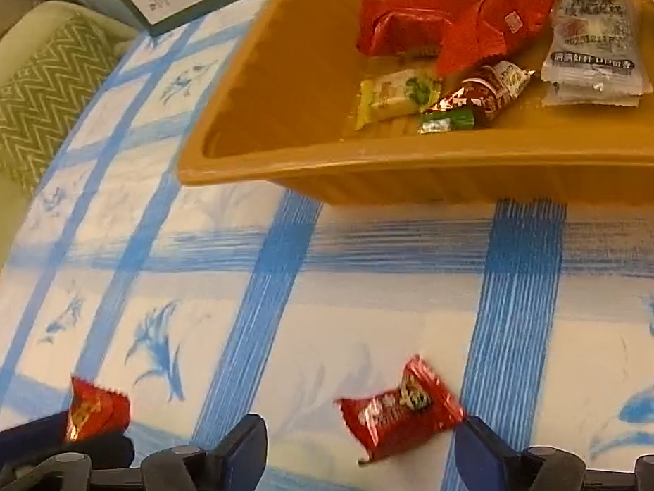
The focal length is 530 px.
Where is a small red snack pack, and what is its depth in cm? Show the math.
Pixel: (390, 422)
Edge pixels: (354, 436), (445, 386)
Size in pixels = sqrt((445 - 354)^2 + (436 - 386)^2) = 104 px
Physical size: about 3.5 cm
Depth = focal length * physical size / size in pixels = 530 * 3.5 / 104 = 17.8 cm
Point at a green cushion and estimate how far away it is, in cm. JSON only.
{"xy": [27, 120], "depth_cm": 96.0}
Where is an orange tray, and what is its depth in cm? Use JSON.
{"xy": [277, 120], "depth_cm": 23.6}
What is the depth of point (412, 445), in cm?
17.5
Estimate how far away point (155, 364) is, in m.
0.257
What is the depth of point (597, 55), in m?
0.185
